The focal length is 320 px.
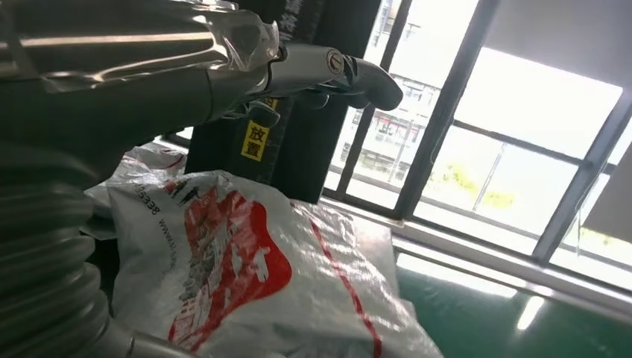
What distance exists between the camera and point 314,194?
321 mm

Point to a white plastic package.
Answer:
(246, 276)
